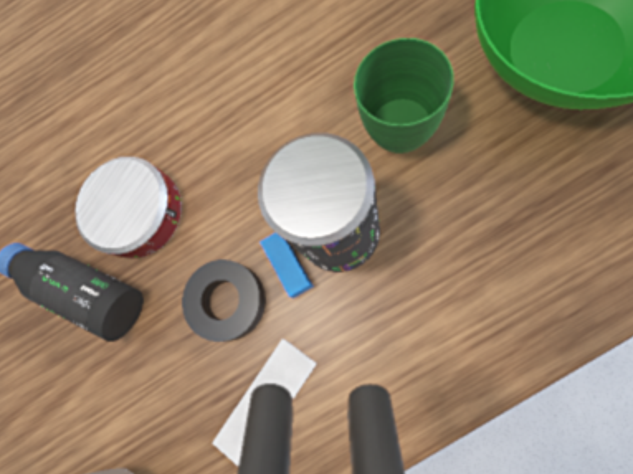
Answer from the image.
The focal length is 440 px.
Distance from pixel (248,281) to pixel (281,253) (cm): 3.4 cm
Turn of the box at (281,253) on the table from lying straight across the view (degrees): 61 deg
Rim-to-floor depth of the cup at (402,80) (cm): 6.7 cm
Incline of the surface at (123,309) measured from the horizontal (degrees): 90 deg
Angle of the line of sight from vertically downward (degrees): 15 deg
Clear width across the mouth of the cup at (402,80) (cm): 6.3 cm
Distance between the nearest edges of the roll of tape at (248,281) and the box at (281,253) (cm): 1.7 cm
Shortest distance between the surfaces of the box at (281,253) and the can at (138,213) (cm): 8.1 cm
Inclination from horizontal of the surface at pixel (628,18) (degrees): 40 deg
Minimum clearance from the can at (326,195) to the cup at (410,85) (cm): 3.6 cm
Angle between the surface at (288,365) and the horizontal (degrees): 0 deg
